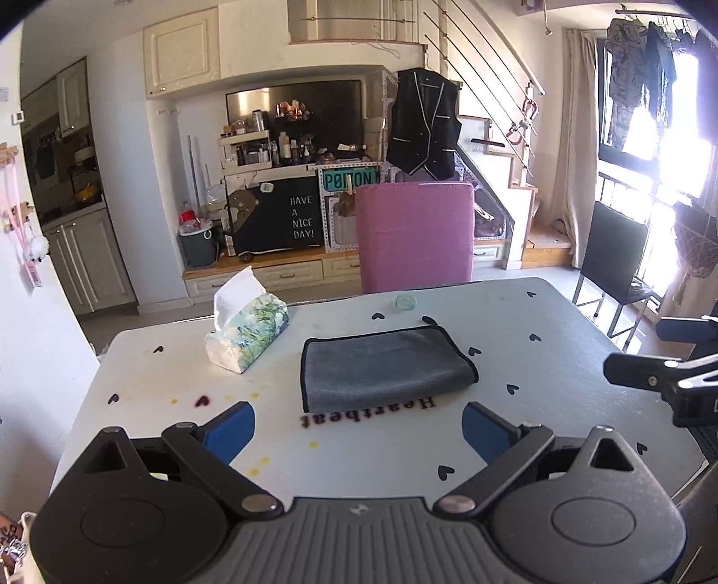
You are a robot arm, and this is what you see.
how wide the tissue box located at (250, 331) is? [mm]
88
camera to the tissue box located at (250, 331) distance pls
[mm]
609
